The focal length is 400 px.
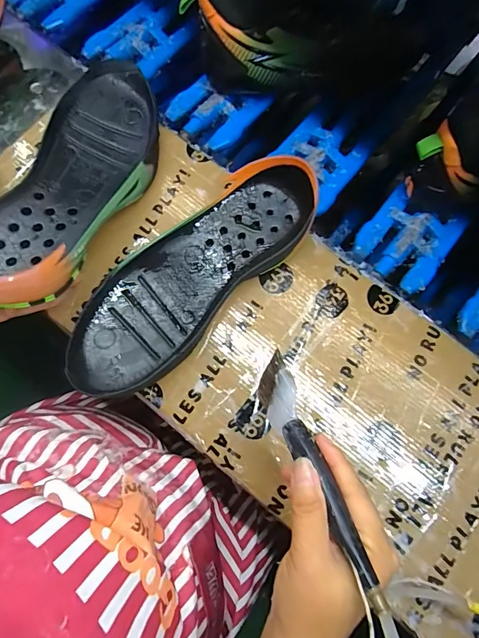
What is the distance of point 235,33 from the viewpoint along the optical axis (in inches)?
17.07

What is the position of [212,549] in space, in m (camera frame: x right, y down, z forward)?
(-0.024, 0.207, 0.361)

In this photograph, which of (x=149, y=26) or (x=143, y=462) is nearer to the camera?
(x=143, y=462)

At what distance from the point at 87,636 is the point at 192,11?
26.20 inches

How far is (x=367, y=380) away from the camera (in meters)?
0.382

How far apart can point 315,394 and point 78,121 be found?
36.4 cm

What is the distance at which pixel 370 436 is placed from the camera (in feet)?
1.214

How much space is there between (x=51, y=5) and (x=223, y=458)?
618mm

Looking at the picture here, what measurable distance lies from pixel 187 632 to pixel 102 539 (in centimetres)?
13.5

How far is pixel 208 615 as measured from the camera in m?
0.330

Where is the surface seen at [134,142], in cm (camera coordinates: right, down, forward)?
(-11.0, -18.3, 42.3)

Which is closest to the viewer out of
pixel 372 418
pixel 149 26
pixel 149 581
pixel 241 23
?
pixel 149 581

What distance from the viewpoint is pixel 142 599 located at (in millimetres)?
214

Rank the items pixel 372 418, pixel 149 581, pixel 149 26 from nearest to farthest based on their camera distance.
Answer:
pixel 149 581, pixel 372 418, pixel 149 26

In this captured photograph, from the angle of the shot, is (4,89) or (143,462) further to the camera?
(4,89)

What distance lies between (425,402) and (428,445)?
0.129ft

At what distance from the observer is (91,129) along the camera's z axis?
42.2cm

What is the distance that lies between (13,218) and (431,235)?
0.433 metres

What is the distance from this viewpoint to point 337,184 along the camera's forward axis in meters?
0.479

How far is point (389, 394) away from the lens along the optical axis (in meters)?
0.379

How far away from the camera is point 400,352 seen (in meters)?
0.388

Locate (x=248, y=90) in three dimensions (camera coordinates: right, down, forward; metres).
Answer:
(0.011, -0.275, 0.490)

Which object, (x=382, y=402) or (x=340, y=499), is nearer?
(x=340, y=499)
